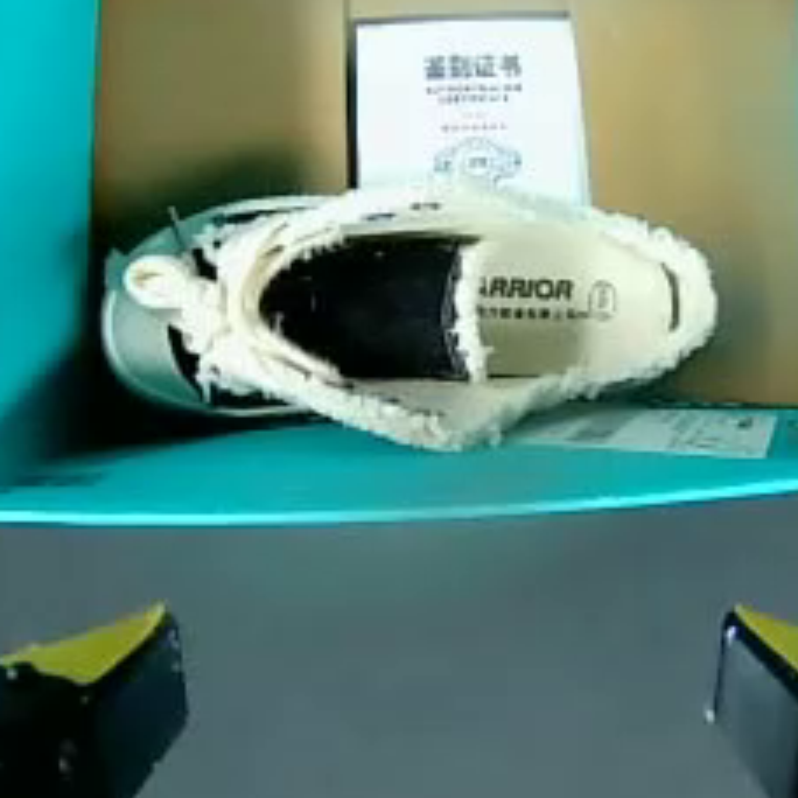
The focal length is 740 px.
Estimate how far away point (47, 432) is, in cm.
28.8
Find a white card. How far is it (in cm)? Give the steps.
Position in the image: (463, 96)
Edge pixels: (355, 110), (579, 110)
Size in pixels = 579 - 355 = 224 px
Real size ≈ 11.0 cm
Depth = focal length × real size / size in pixels = 740 × 11.0 / 224 = 36.3 cm
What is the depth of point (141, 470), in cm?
25.3
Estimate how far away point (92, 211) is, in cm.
34.1
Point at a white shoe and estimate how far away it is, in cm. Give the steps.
Position in the image: (432, 313)
Edge pixels: (390, 434), (430, 182)
Size in pixels = √((430 - 390)² + (434 - 182)²) = 255 px
Real size ≈ 8.7 cm
Depth = focal length × real size / size in pixels = 740 × 8.7 / 255 = 25.2 cm
